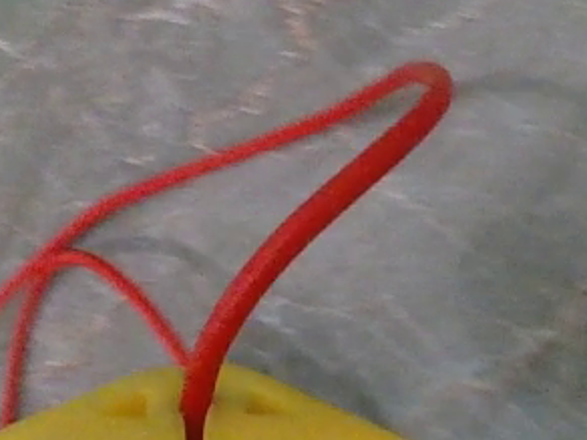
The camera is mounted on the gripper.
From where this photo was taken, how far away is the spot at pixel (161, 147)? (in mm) 164
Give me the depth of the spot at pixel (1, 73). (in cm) 18.6
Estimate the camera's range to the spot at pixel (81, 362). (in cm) 18.2
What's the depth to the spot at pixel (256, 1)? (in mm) 148
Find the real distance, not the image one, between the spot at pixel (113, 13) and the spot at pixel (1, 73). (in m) 0.040
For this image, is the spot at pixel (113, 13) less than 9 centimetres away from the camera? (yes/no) no
